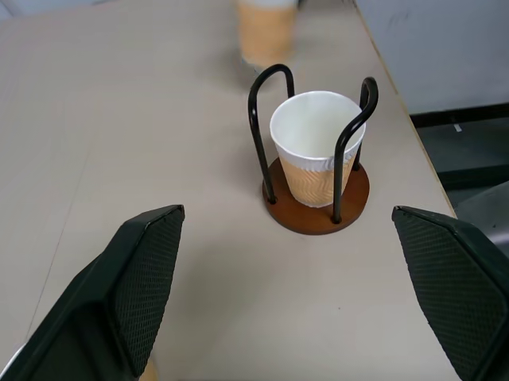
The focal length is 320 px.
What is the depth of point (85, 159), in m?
0.401
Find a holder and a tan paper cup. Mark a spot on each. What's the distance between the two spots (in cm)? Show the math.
Holder: pixel (297, 217), depth ~ 29.8 cm
Tan paper cup: pixel (308, 123), depth ~ 27.9 cm
Difference across the image ~ 8.6 cm
Depth difference = 29.8 - 27.9 = 1.9 cm
Total distance = sqrt(difference across the image**2 + depth difference**2) = sqrt(8.6**2 + 1.9**2) = 8.8 cm
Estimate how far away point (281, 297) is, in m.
0.270
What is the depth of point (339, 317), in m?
0.255
